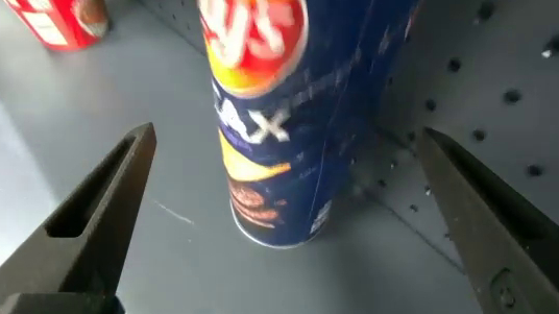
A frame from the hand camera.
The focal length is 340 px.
How much distance lies between the point at 106,241 and the point at 418,298, point to point in m? Digits only. -> 0.205
Is the separation between the point at 188,261 and the camera under 0.1 m? (yes/no) -> No.
Of the two, the point at 332,142 and the point at 80,273, which is closest to the camera? -> point at 80,273
how far between the point at 150,23 and the point at 80,273
(Unit: m) Digits only. -> 0.353
